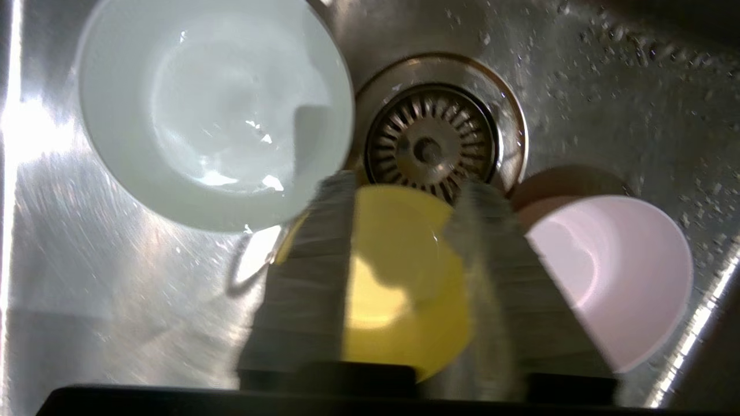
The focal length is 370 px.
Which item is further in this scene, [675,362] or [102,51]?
[675,362]

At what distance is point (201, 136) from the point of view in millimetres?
217

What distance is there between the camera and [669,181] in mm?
256

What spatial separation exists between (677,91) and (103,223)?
376 millimetres

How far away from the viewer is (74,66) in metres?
0.207

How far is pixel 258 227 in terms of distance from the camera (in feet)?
0.717

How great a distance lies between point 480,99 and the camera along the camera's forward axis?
23.6 centimetres

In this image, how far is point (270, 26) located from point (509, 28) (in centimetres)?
14.0

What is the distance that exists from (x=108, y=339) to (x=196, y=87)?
17.7 centimetres

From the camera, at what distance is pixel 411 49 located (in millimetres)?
223

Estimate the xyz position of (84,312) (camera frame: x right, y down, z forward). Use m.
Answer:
(-0.187, 0.068, 0.241)

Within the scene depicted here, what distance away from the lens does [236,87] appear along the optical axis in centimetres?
21.2

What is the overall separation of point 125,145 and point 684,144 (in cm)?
35.0

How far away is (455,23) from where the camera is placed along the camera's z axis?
8.69 inches

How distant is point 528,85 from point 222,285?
0.772 feet

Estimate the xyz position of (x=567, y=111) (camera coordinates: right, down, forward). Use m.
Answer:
(0.127, -0.063, 0.241)

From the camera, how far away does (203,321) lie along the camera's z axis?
249 millimetres

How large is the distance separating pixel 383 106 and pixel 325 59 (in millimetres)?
44

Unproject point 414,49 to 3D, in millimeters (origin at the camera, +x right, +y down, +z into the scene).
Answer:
(25, -96, 223)

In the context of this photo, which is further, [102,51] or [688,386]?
[688,386]
